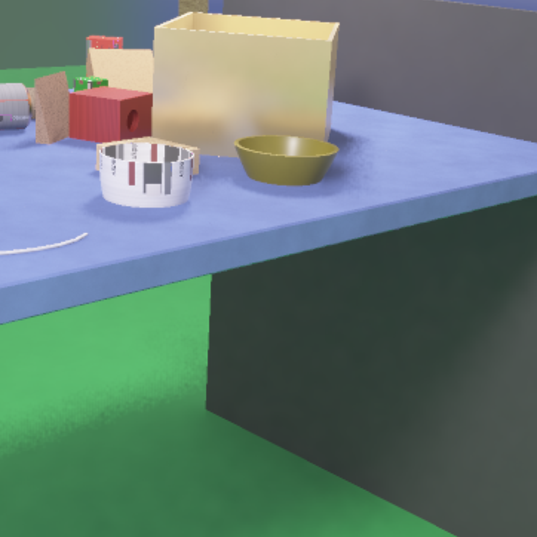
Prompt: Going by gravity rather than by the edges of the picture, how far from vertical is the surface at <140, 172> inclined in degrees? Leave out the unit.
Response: 1

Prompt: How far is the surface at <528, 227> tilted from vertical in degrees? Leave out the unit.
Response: 0

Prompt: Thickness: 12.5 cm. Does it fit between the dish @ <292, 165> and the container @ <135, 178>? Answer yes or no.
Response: No.

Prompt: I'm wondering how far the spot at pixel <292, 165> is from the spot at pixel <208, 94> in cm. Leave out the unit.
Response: 17.1

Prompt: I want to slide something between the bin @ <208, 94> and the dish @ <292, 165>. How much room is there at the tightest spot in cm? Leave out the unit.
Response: 2.4

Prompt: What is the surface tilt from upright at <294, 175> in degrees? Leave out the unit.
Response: 27

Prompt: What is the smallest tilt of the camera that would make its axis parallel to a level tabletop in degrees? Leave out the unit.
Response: 18

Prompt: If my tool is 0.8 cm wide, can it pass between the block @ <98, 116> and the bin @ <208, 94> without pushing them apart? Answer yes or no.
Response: Yes.

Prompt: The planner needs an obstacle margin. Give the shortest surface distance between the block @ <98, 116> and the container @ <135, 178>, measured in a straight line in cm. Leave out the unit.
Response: 18.9

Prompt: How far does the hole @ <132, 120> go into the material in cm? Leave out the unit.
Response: 0.8

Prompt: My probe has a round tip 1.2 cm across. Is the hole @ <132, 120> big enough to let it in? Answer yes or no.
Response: Yes.

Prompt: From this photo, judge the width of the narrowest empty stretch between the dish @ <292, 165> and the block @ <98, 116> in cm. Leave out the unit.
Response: 16.0

